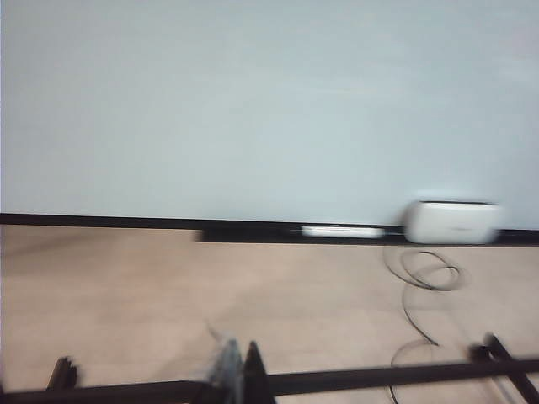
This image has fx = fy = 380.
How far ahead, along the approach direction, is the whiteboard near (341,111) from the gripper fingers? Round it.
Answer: Around 40 cm
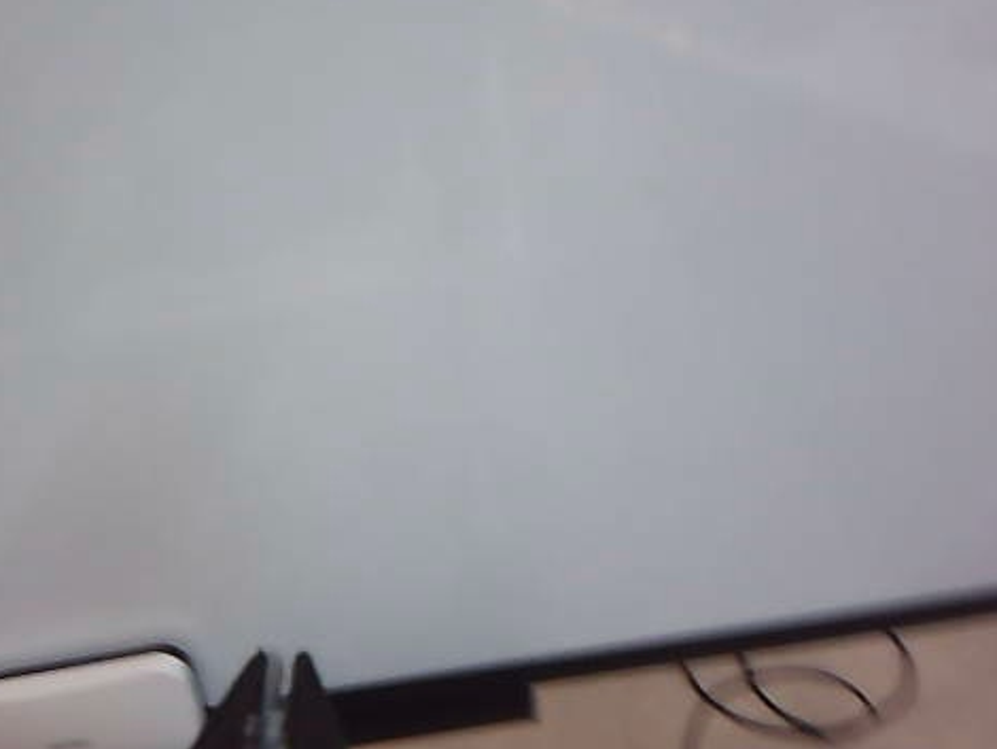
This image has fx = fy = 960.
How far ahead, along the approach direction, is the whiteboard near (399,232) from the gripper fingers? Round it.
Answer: Around 32 cm
